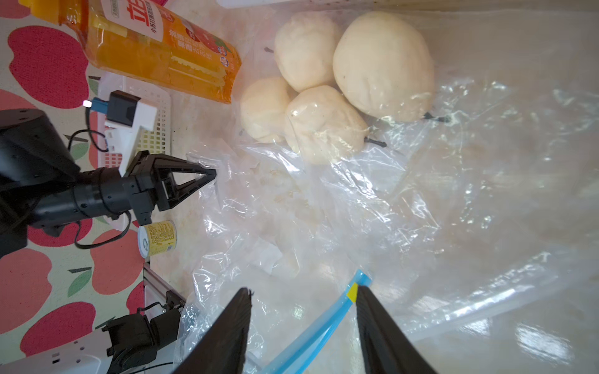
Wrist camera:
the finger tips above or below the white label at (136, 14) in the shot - below
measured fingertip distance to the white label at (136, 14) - 331 millimeters
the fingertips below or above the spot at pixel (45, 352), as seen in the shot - above
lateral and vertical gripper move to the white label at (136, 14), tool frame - 193 millimeters left, then 140 millimeters up
